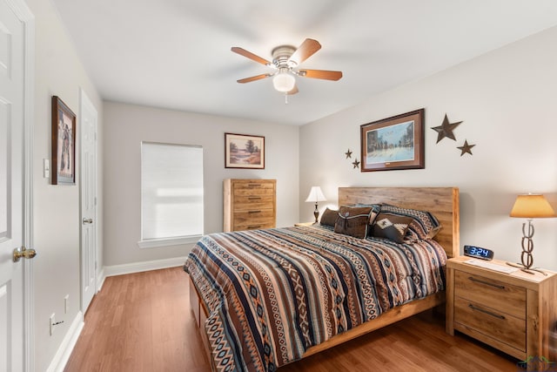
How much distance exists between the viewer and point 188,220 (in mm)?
4195

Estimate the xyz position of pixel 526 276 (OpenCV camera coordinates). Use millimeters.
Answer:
(1794, 656, 1841)

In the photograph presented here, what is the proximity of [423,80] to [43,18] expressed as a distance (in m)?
3.42

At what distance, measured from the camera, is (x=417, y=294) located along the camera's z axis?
2.20 meters

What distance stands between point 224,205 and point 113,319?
2.25 m

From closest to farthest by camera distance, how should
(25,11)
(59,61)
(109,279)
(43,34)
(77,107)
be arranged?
(25,11), (43,34), (59,61), (77,107), (109,279)

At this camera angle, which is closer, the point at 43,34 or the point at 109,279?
the point at 43,34

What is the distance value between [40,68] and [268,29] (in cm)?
153

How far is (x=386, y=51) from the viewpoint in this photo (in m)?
2.33

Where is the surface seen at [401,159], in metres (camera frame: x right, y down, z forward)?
(1.54, -0.33, 3.17)

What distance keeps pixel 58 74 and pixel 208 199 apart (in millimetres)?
2698

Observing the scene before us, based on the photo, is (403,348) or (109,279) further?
(109,279)

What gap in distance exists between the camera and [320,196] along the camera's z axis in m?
4.20

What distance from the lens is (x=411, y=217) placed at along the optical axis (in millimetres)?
2646

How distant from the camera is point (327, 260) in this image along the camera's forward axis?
192 cm

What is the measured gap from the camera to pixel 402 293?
6.95ft

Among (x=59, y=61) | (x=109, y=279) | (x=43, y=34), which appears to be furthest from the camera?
(x=109, y=279)

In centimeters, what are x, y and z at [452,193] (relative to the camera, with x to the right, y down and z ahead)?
(174, 8, 253)

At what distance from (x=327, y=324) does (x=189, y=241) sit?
3049mm

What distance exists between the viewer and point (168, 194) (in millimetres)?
4035

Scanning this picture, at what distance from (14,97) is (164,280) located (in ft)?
9.22

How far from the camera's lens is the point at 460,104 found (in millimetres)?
2592

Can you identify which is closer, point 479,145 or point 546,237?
point 546,237
